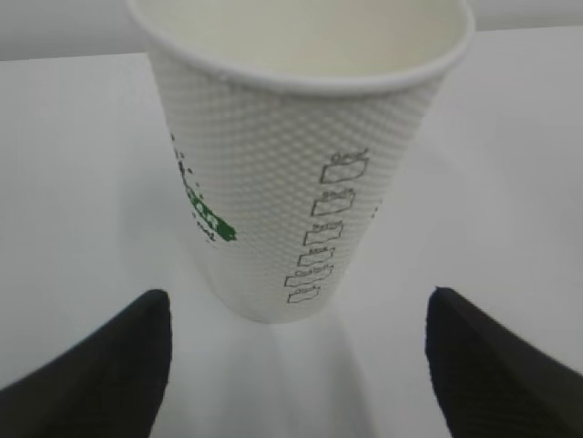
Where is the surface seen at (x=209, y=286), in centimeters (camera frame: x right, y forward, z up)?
(-3.4, 18.5, -3.4)

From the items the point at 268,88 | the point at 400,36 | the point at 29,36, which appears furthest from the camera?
the point at 29,36

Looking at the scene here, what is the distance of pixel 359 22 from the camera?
149 millimetres

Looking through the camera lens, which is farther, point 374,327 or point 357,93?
point 374,327

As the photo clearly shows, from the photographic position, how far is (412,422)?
0.15 m

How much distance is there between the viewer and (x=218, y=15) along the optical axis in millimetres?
144

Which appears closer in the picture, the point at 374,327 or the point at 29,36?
the point at 374,327

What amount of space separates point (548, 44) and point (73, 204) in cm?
39.1

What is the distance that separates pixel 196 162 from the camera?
0.383 feet

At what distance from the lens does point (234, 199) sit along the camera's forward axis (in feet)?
0.39

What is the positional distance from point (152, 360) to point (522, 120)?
11.13 inches

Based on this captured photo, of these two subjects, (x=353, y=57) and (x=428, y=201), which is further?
(x=428, y=201)

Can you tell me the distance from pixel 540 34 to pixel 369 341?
0.36 metres

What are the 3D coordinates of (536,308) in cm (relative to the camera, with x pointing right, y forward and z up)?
(10.5, 19.3, -4.4)

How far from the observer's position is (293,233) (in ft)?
0.41

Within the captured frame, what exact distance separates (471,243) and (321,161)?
141 mm

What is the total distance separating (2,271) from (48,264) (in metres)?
0.02

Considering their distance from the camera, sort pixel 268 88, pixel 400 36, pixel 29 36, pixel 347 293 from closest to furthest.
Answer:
1. pixel 268 88
2. pixel 400 36
3. pixel 347 293
4. pixel 29 36

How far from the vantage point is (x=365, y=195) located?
0.12m

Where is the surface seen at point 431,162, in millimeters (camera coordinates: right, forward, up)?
(80, 258, 24)

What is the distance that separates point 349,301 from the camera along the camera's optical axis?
0.613 feet

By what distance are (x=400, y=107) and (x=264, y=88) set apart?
3.1 cm

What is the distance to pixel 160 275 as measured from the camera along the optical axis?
0.19 meters
